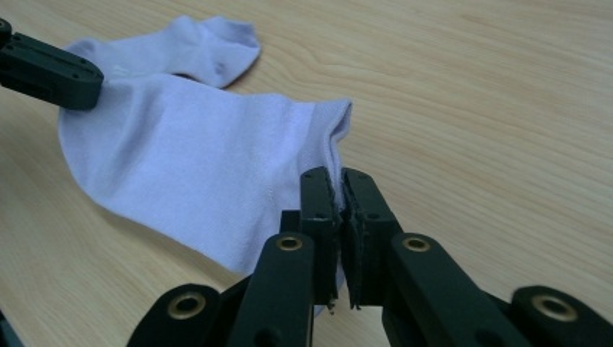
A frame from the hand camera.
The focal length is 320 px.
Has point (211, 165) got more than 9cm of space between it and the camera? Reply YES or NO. YES
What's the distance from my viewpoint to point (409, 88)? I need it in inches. I'd estimate 8.7in.
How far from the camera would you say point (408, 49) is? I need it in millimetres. 244mm or so.
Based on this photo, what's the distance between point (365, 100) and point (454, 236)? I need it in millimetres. Roughly 108mm in a straight line.
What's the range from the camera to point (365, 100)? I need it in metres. Estimated at 0.221m.
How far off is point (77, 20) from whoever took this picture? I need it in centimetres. 33.3cm.
